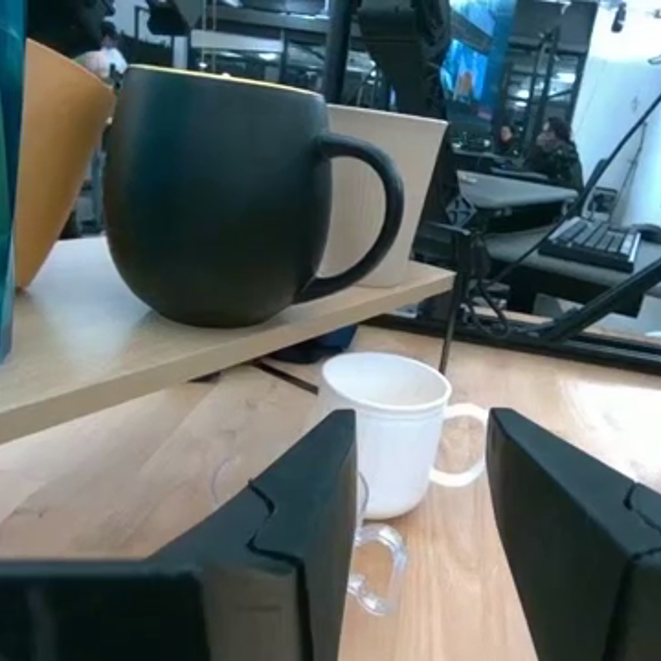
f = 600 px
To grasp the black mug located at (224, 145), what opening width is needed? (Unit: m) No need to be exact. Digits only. 0.12
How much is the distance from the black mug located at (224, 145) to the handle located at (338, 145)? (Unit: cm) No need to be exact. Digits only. 5
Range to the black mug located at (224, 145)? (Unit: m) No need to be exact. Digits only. 0.23
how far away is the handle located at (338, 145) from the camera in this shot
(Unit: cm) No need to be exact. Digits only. 26
